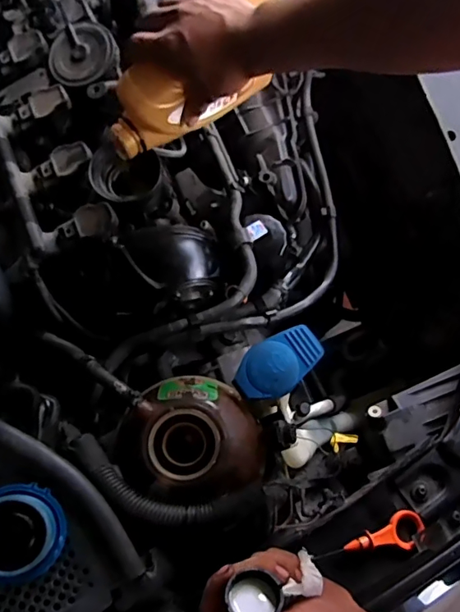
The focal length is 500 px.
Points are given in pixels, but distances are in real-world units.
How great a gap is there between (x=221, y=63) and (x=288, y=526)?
446mm

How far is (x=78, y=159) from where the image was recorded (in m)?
0.655

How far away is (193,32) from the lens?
20.06 inches

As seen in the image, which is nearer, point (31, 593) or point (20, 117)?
point (31, 593)

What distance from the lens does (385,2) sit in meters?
0.399

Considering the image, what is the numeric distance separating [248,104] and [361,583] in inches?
23.55

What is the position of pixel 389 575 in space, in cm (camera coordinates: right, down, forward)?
(15.9, 27.0, 45.1)

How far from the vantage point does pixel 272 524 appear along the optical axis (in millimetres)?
463

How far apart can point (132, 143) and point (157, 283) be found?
154 mm

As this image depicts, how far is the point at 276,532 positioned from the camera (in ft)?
1.532

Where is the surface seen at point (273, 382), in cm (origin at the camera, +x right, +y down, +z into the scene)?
(4.8, 8.7, 52.2)

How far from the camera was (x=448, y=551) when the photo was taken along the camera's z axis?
45.6 centimetres

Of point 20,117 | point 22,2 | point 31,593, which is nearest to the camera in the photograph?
point 31,593

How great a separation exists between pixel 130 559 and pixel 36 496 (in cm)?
9.5

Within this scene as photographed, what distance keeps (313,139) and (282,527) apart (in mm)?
522

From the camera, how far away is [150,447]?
478 millimetres

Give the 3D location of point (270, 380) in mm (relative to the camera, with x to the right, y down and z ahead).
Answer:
(45, 85, 524)

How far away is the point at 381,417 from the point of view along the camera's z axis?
1.901 feet

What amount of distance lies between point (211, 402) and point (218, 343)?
0.180m

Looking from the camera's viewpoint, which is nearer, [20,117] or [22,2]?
[20,117]

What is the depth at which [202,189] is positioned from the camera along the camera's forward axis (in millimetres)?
647

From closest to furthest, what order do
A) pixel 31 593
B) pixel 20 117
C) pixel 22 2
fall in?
pixel 31 593 < pixel 20 117 < pixel 22 2
